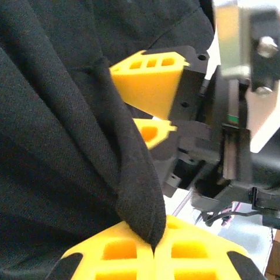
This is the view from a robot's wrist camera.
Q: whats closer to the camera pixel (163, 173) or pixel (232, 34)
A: pixel (232, 34)
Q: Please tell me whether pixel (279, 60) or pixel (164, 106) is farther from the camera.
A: pixel (164, 106)
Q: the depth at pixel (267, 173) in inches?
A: 5
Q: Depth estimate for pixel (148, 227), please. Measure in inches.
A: 3
